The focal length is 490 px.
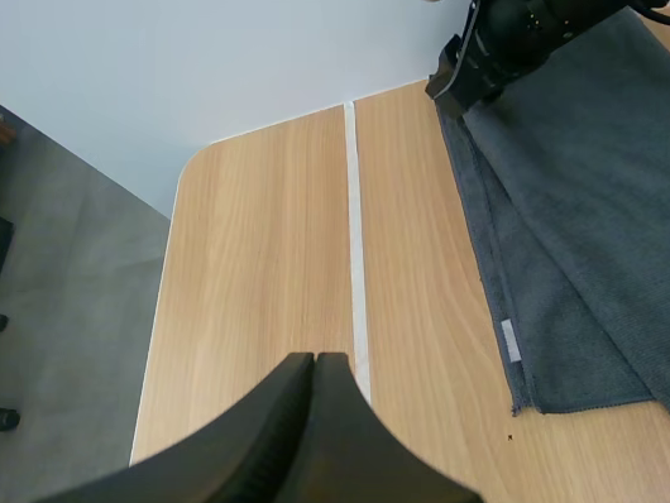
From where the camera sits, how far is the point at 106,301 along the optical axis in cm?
153.6

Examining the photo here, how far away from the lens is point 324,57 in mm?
485

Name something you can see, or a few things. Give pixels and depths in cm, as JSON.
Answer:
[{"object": "towel", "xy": [613, 228], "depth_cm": 35.9}, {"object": "tabletop", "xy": [261, 239], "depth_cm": 49.7}]

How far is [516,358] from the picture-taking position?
347 mm

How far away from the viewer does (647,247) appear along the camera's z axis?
344 millimetres

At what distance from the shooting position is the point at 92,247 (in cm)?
167.3

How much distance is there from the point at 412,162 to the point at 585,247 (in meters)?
0.176

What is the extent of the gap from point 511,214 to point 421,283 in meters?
0.095

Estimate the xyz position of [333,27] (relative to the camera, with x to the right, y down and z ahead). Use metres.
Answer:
(-0.001, -0.208, 0.454)

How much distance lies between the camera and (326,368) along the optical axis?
0.386 feet

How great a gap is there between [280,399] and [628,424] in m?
0.300

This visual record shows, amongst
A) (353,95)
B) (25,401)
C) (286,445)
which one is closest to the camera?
(286,445)

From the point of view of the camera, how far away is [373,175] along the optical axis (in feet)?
1.564

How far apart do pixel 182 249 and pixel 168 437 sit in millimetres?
192

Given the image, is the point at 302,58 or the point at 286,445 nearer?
the point at 286,445

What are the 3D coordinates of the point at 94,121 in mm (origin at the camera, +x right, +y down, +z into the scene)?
(-267, -144, 561)

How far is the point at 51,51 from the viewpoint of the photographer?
0.475 metres

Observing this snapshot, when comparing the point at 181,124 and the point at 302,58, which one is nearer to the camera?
the point at 302,58
